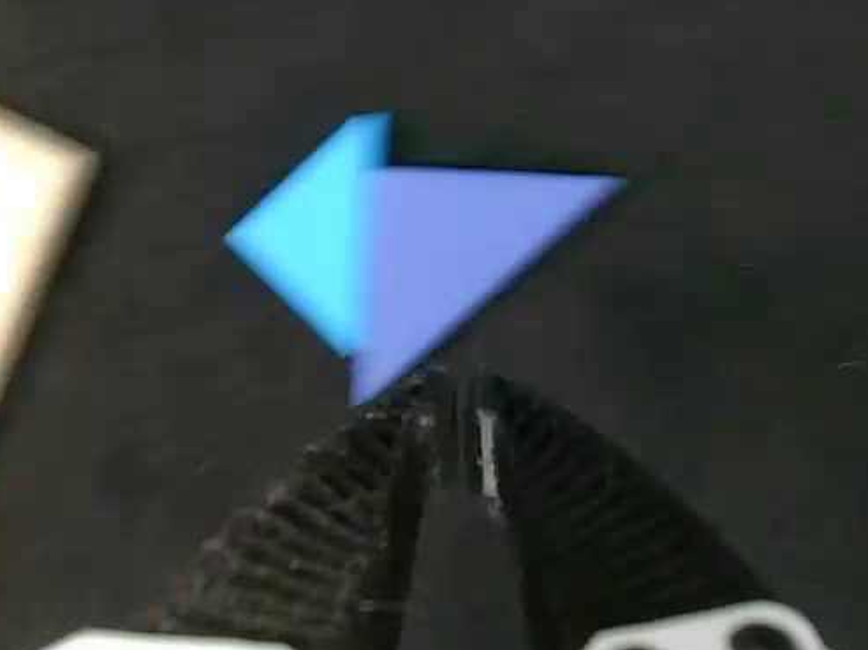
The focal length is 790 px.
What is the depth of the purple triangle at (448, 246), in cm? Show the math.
Physical span ≈ 3.2 cm
Edge pixels: (384, 171), (491, 295)
Span in the image = √((491 - 384)² + (295 - 171)²) = 164 px
Depth = focal length · physical span / span in the image = 790 · 3.2 / 164 = 15.4 cm
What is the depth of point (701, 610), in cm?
8.1
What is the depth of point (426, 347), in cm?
16.2
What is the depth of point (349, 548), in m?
0.091
